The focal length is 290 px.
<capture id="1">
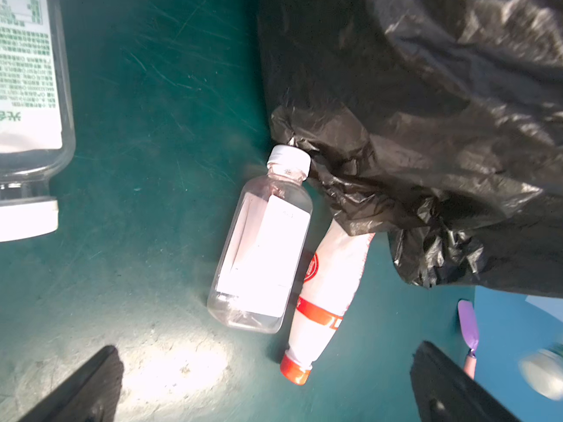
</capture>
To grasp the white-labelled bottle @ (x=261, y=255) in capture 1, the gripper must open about 7.0 centimetres.
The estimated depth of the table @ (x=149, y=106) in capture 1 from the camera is 22.9 centimetres.
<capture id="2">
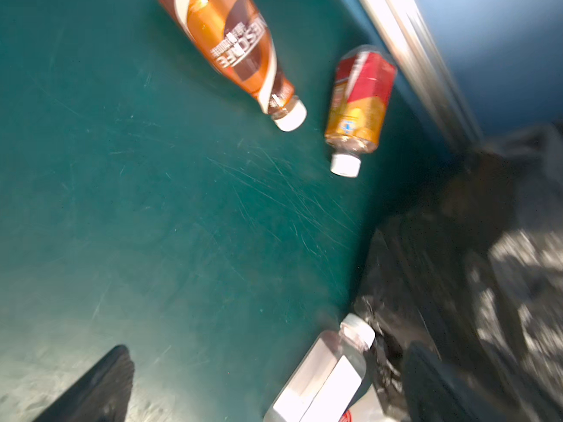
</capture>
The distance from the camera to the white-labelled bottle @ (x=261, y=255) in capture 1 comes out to 24.6 centimetres.
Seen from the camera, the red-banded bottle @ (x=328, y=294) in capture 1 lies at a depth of 29.4 centimetres.
